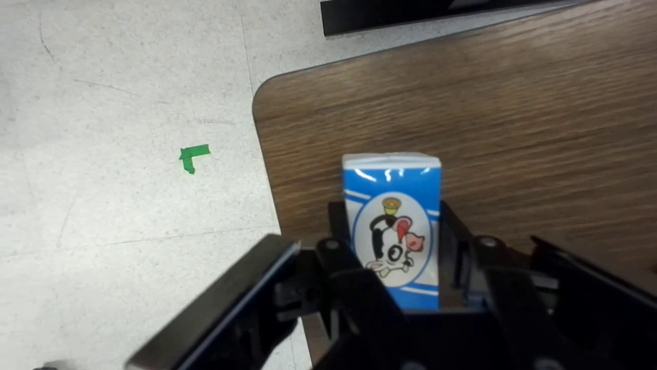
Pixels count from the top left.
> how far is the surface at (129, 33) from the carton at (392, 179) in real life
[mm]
Roughly 913 mm
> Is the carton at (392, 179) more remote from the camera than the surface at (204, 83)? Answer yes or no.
No
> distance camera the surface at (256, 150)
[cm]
Roughly 86.9 cm
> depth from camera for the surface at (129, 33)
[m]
Roughly 0.849 m
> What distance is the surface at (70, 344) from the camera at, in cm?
Roughly 97.3 cm
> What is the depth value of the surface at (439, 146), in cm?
Roughly 18.0 cm
